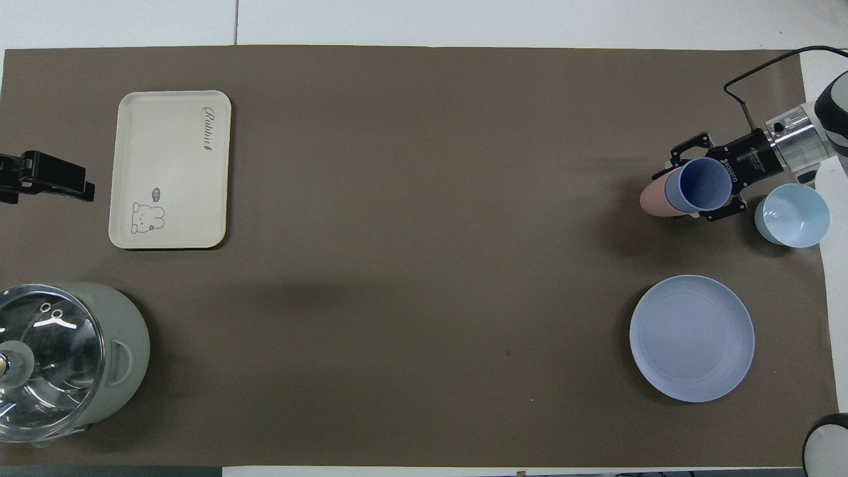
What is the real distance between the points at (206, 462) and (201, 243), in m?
0.392
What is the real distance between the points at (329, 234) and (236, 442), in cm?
40.6
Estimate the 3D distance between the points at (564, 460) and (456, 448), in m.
0.195
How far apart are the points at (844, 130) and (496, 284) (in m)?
0.523
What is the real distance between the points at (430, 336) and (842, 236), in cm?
79.3
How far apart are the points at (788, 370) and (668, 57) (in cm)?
63.2
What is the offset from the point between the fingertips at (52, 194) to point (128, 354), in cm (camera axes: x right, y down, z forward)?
-4.6, 23.6, 20.4
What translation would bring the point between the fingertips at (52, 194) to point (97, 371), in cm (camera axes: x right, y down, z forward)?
-7.6, 25.7, 17.6
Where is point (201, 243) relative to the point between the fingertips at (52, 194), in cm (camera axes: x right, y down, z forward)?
1.2, 6.0, 32.4
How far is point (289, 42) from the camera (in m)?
0.898
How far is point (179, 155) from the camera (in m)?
0.875
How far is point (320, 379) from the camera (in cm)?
82.9
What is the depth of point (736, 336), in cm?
82.7
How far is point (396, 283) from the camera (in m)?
0.848
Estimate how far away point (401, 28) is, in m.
0.908
